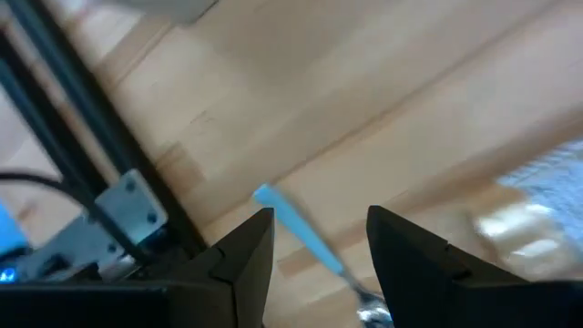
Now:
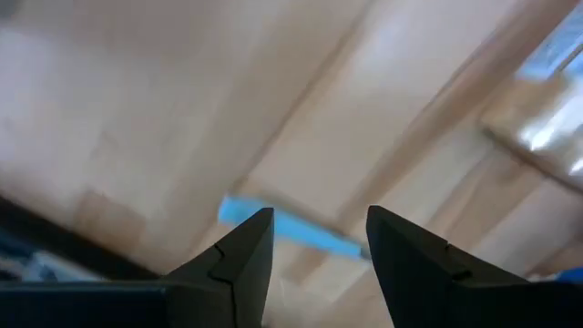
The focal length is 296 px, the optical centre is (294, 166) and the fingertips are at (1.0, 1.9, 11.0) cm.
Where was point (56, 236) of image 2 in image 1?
[144, 162]
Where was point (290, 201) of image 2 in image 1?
[304, 206]
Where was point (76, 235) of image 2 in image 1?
[154, 168]
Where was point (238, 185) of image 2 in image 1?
[276, 180]
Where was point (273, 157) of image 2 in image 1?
[307, 170]
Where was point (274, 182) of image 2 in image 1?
[300, 188]
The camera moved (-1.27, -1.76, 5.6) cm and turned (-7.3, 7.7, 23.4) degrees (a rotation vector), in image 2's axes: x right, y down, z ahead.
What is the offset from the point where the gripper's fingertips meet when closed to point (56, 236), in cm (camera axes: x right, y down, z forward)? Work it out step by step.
In image 1: (144, 162)
Lens distortion: small
With the camera's turn undone = (144, 162) rotated by (7.3, -7.7, -23.4) degrees = (96, 197)
Shift in x = 96 − 56 = 40 px
Pixels from centre = 96 − 294 = -198 px
Depth = (focal length × move right − pixels from centre × move ahead) ÷ shift = (296 × (-1.27) − (-198) × 5.6) ÷ 40 = (-375.92 − (-1108.8)) ÷ 40 = 732.88 ÷ 40 = 18.3 cm
Right of the camera ≈ -14.9 cm
Down from the camera ≈ 4.4 cm
Offset = (right, down, depth) − fingertips = (-14.9, 4.4, 18.3) − (1.0, 1.9, 11.0) = (-15.9, 2.5, 7.3) cm
Between the fingers? no
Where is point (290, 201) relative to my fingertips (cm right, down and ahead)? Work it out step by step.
In image 1: (304, 206)
Lens distortion: small
With the camera's turn undone = (304, 206) rotated by (7.3, -7.7, -23.4) degrees = (273, 170)
Shift in y = 170 − 201 = -31 px
Pixels from centre = 170 − 166 = 4 px
Depth = (focal length × move down − pixels from centre × move ahead) ÷ shift = (296 × (-1.76) − 4 × 5.6) ÷ (-31) = (-520.96 − 22.4) ÷ (-31) = -543.36 ÷ (-31) = 17.5 cm
Right of the camera = (x − centre x) × depth ÷ focal length = (290 − 294) × 17.5 ÷ 296 = -0.2 cm
Down from the camera = (y − centre y) × depth ÷ focal length = (201 − 166) × 17.5 ÷ 296 = 2.1 cm
Offset = (right, down, depth) − fingertips = (-0.2, 2.1, 17.5) − (1.0, 1.9, 11.0) = (-1.2, 0.2, 6.5) cm
Between the fingers? no
